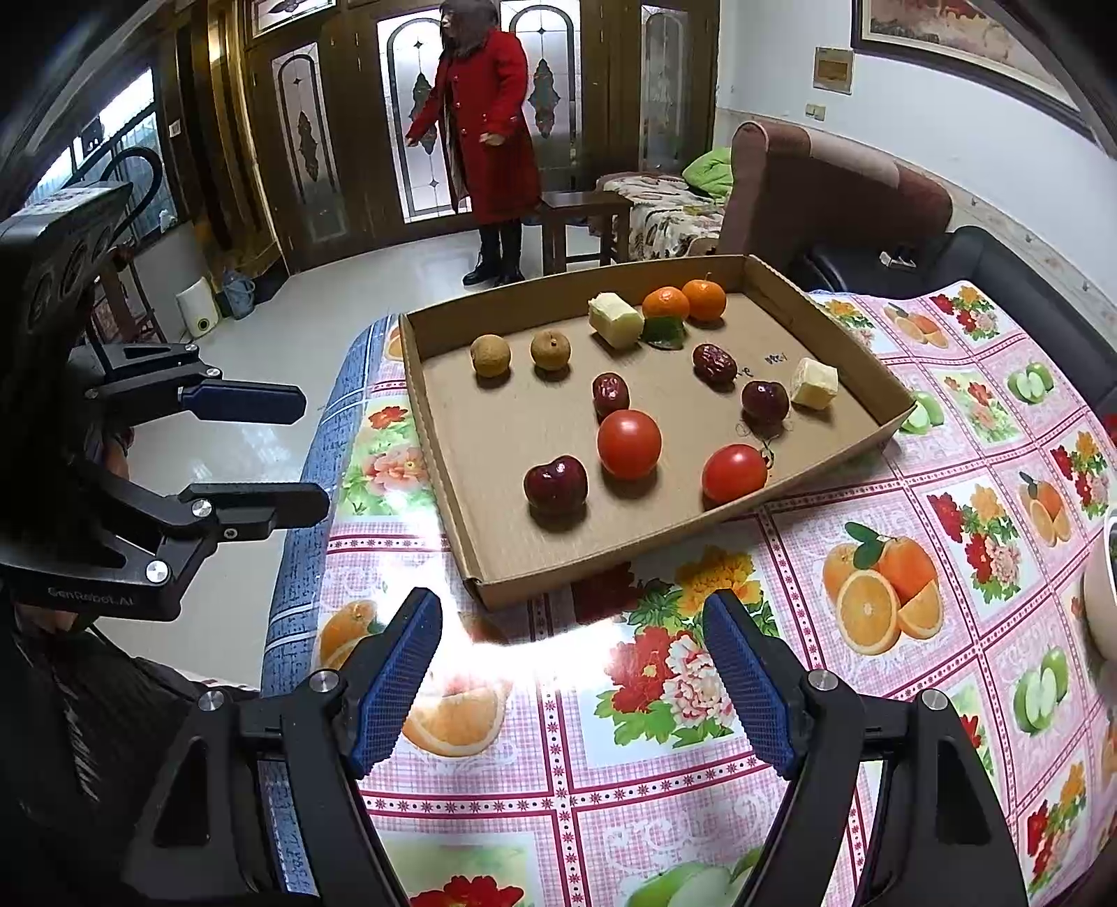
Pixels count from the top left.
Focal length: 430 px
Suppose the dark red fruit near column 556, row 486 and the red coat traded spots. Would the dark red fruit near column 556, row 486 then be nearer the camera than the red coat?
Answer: no
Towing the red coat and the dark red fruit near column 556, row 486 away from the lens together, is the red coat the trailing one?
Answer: no
